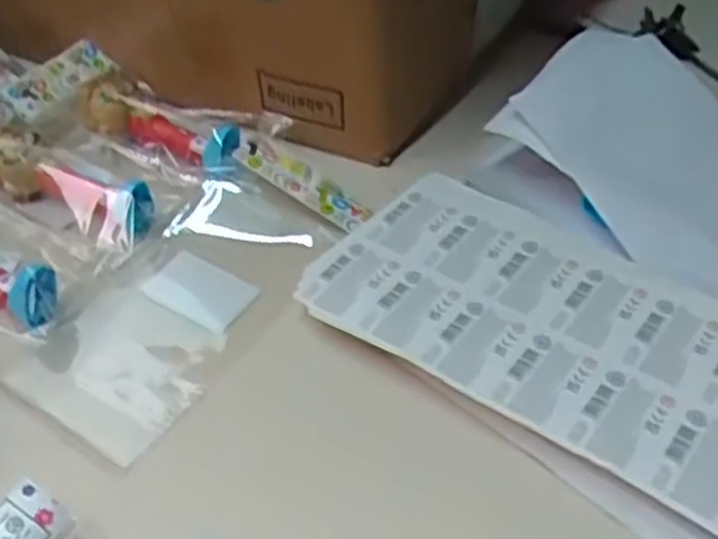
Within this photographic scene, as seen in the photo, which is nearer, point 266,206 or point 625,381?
point 625,381

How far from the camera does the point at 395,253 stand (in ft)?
1.59

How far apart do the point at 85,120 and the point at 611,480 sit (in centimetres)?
41.5

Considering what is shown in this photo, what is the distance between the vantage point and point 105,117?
0.57m

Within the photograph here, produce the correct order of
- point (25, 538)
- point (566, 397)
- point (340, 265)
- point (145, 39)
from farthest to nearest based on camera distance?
point (145, 39)
point (340, 265)
point (566, 397)
point (25, 538)

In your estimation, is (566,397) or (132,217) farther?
(132,217)

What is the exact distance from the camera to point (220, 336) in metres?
0.47

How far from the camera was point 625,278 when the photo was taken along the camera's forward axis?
1.503ft

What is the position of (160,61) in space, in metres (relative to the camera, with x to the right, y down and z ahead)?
(-0.149, -0.156, 0.622)

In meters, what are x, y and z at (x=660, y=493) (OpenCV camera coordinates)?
(0.130, 0.097, 0.367)

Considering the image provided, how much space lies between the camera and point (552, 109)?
0.52 meters

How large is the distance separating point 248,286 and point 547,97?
0.22 metres

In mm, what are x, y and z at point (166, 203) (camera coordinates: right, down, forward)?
(-124, -42, 534)

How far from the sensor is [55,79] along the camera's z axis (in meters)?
0.60

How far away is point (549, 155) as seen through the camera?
0.52 metres

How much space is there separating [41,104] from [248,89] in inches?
5.70

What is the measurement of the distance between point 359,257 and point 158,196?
0.480ft

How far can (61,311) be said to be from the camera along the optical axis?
474mm

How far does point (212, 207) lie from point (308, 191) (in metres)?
0.06

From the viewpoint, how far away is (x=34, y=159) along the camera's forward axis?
1.769ft

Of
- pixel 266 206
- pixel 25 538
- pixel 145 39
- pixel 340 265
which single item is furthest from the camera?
pixel 145 39

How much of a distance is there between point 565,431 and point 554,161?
0.19 metres

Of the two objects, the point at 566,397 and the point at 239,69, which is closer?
the point at 566,397
